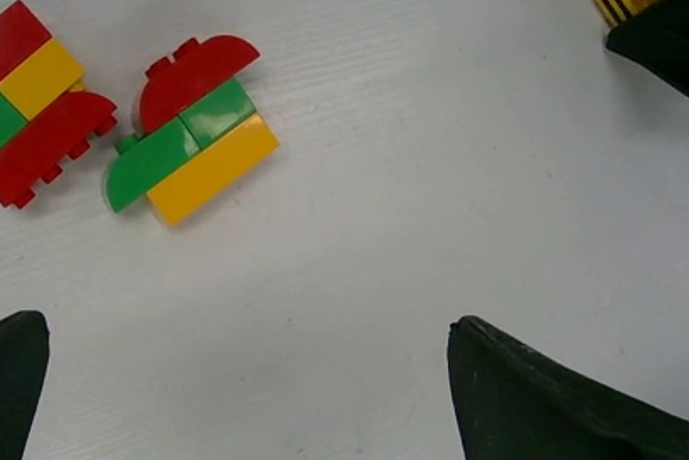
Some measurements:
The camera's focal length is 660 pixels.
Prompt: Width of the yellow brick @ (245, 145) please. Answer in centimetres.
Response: Probably around 1.9 cm.

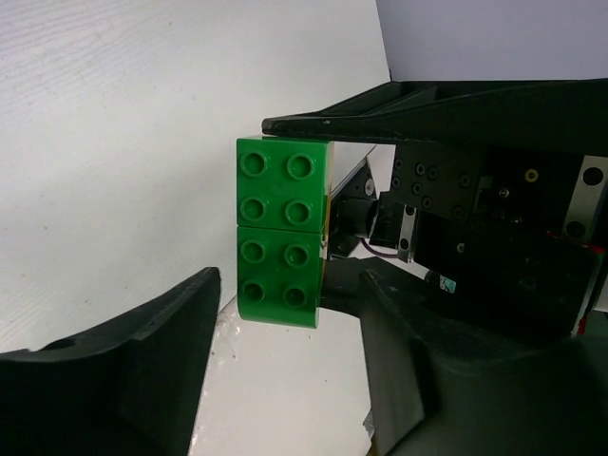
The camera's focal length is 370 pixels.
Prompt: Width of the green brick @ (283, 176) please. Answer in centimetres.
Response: Probably around 3.5 cm.

